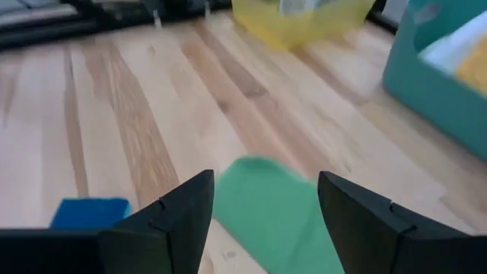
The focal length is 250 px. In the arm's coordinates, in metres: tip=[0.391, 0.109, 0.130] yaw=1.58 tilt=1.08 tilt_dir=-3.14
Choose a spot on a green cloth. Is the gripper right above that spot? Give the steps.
Green cloth: at (266, 205)
Spot straight below the gripper: (256, 268)
Offset right in the picture ≈ 0.013 m
Offset up in the picture ≈ 0.060 m
Picture right, in the arm's axes = (cos(yaw), sin(yaw)) = (cos(1.58), sin(1.58)) = (-0.009, 1.000)
Picture up, in the arm's axes = (-sin(yaw), cos(yaw)) = (-1.000, -0.009)
Move = offset right × picture right + offset up × picture up = 0.013 × (-0.009, 1.000) + 0.060 × (-1.000, -0.009) = (-0.060, 0.012) m
Target = tip + move = (0.391, 0.109) + (-0.060, 0.012) = (0.331, 0.121) m
Distance to move = √((-0.060)² + 0.012²) = 0.061 m
Lined up (within 0.02 m)? 0.061 ≥ 0.02, so no
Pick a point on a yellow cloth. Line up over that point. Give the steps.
Yellow cloth: at (472, 69)
Spot straight below the gripper: (256, 268)
Offset right in the picture ≈ 0.268 m
Offset up in the picture ≈ 0.203 m
Picture right, in the arm's axes = (cos(yaw), sin(yaw)) = (cos(1.58), sin(1.58)) = (-0.009, 1.000)
Picture up, in the arm's axes = (-sin(yaw), cos(yaw)) = (-1.000, -0.009)
Move = offset right × picture right + offset up × picture up = 0.268 × (-0.009, 1.000) + 0.203 × (-1.000, -0.009) = (-0.205, 0.266) m
Target = tip + move = (0.391, 0.109) + (-0.205, 0.266) = (0.186, 0.375) m
Distance to move = √((-0.205)² + 0.266²) = 0.336 m
Lined up to begin with (within 0.02 m)? 0.336 ≥ 0.02, so no
